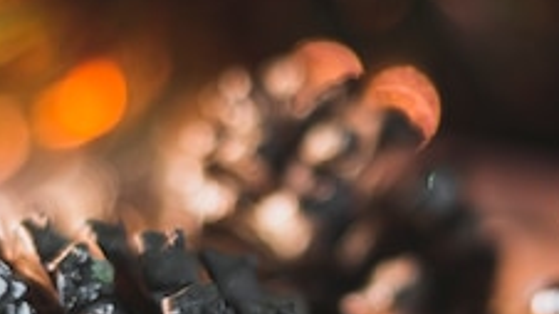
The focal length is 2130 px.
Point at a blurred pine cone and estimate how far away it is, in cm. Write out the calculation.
Location: (332, 191)
Opposite edges: (199, 102), (488, 295)
Apparent span = √((488 − 199)² + (295 − 102)²) = 348 px
Physical span ≈ 6.5 cm
Depth = focal length × physical span ÷ apparent span = 2130 × 6.5 ÷ 348 = 39.8 cm
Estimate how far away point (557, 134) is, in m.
0.558
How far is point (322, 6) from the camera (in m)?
0.479
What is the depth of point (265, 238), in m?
0.387
